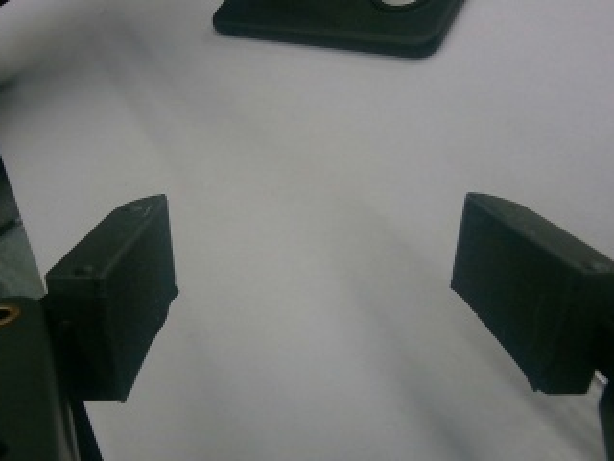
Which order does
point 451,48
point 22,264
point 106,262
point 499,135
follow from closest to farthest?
point 106,262 < point 499,135 < point 451,48 < point 22,264

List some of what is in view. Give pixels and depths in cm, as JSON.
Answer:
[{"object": "black phone case", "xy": [340, 22], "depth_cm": 25.1}]

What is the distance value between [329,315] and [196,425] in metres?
0.070

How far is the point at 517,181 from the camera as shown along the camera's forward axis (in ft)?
0.597

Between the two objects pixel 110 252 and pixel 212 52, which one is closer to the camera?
pixel 110 252

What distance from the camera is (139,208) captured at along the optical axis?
3.71 inches

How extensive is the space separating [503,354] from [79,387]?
0.136 meters

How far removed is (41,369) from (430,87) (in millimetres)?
215

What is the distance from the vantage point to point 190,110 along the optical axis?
0.869 ft

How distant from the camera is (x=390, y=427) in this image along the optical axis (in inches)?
5.83

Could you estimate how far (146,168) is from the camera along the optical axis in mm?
249

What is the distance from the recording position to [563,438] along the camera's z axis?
0.135m

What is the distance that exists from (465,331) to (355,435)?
0.055 metres

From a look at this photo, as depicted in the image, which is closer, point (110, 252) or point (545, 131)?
point (110, 252)

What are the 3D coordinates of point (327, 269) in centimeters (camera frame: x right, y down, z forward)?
(0.9, 1.7, 18.5)

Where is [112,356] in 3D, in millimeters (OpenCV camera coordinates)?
(-35, 23, 73)

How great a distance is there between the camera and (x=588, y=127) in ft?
0.610

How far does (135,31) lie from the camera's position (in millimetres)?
337
